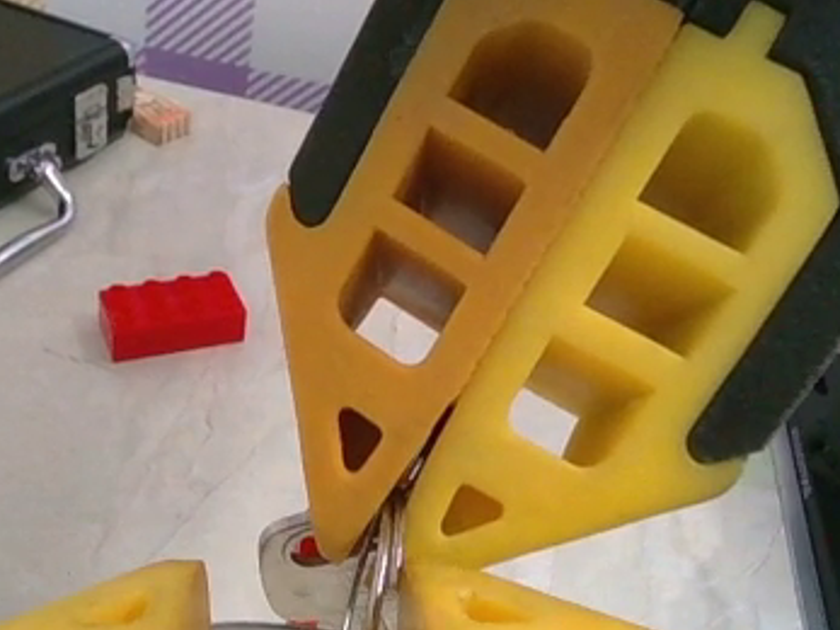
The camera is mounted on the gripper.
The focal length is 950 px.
**Question:** are my fingertips left of the red toy brick @ (151, 318)?
[A] No
[B] Yes
**Answer:** A

**Question:** would the gripper's fingertips end up beyond the red toy brick @ (151, 318) after going 15 cm forward?
[A] Yes
[B] No
**Answer:** B

